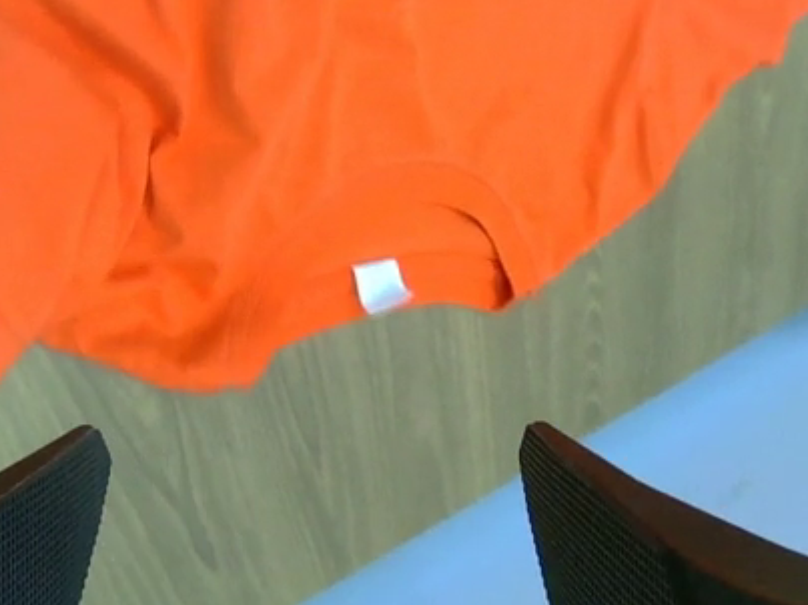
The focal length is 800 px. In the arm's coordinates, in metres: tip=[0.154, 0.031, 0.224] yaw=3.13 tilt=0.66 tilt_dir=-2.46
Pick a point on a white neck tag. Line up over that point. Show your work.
White neck tag: at (381, 287)
Spot straight below the gripper: (72, 201)
Offset right in the picture ≈ 0.153 m
Offset up in the picture ≈ -0.079 m
Picture right, in the arm's axes = (cos(yaw), sin(yaw)) = (cos(3.13), sin(3.13)) = (-1.000, 0.012)
Picture up, in the arm's axes = (-sin(yaw), cos(yaw)) = (-0.012, -1.000)
Move = offset right × picture right + offset up × picture up = 0.153 × (-1.000, 0.012) + (-0.079) × (-0.012, -1.000) = (-0.152, 0.081) m
Goal = tip + move = (0.154, 0.031) + (-0.152, 0.081) = (0.002, 0.112) m
Length of the move = √((-0.152)² + 0.081²) = 0.172 m
Already lined up (within 0.02 m)? 0.172 ≥ 0.02, so no
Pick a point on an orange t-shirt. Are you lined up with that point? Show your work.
Orange t-shirt: at (137, 93)
Spot straight below the gripper: (72, 201)
Offset right in the picture ≈ 0.034 m
Offset up in the picture ≈ 0.033 m
Picture right, in the arm's axes = (cos(yaw), sin(yaw)) = (cos(3.13), sin(3.13)) = (-1.000, 0.012)
Picture up, in the arm's axes = (-sin(yaw), cos(yaw)) = (-0.012, -1.000)
Move = offset right × picture right + offset up × picture up = 0.034 × (-1.000, 0.012) + 0.033 × (-0.012, -1.000) = (-0.034, -0.033) m
Goal = tip + move = (0.154, 0.031) + (-0.034, -0.033) = (0.120, -0.002) m
Length of the move = √((-0.034)² + (-0.033)²) = 0.047 m
Lined up (within 0.02 m)? 0.047 ≥ 0.02, so no
